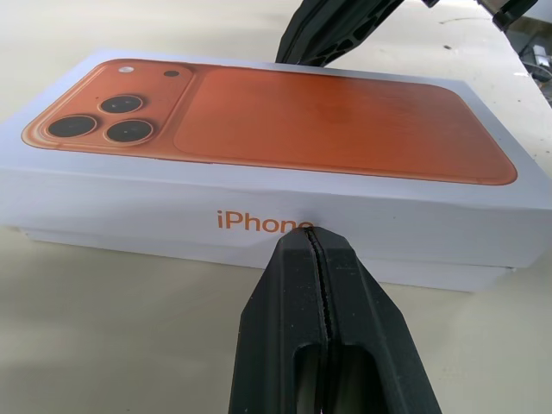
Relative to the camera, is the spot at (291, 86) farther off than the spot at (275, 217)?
Yes

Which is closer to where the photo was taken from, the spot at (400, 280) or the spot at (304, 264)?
The spot at (304, 264)

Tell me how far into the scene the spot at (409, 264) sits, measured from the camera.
113mm

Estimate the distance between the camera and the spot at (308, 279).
68mm

